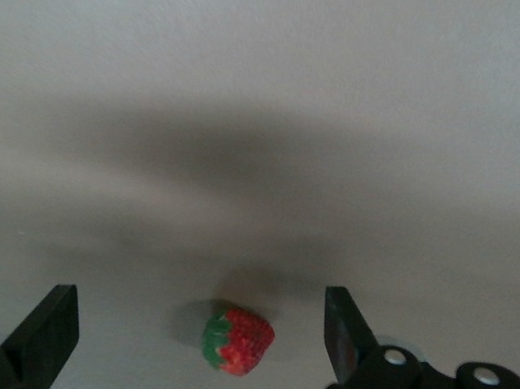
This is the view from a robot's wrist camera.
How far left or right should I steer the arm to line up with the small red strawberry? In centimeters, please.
Right 1.5 cm
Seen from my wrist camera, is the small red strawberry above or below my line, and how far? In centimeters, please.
Down 4.4 cm
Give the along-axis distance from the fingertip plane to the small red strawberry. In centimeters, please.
4.4 cm
